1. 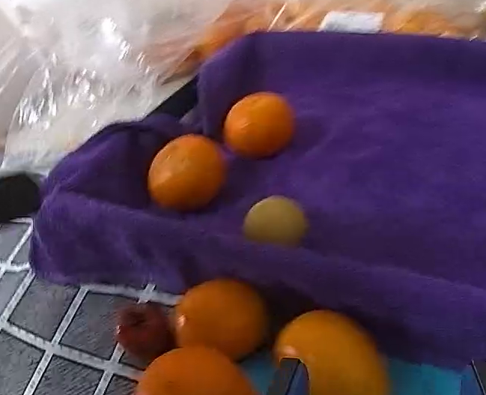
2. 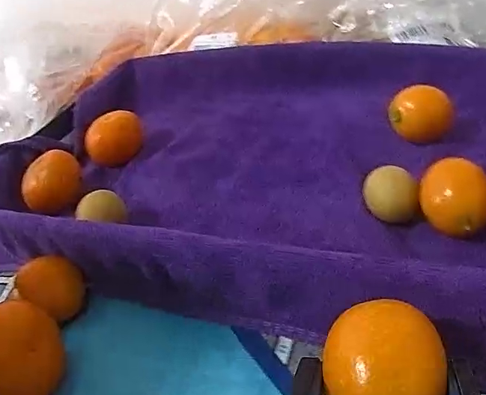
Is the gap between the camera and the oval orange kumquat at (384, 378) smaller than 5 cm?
No

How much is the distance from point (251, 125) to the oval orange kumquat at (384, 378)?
23 cm

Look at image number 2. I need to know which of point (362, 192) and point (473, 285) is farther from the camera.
Point (362, 192)

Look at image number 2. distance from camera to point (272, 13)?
40 cm

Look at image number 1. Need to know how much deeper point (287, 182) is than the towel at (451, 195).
4 cm

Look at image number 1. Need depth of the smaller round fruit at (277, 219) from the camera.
19 cm

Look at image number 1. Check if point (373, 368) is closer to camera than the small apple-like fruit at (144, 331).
Yes

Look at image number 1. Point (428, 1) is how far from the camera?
33 cm

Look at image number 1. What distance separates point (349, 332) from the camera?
14 cm

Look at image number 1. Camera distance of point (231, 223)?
23 cm

